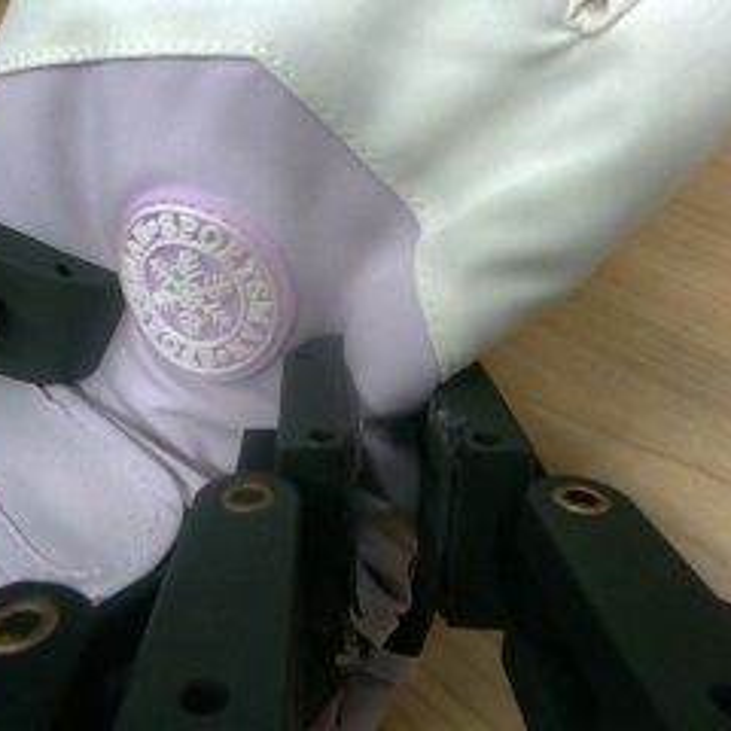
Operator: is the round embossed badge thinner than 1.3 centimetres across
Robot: Nope
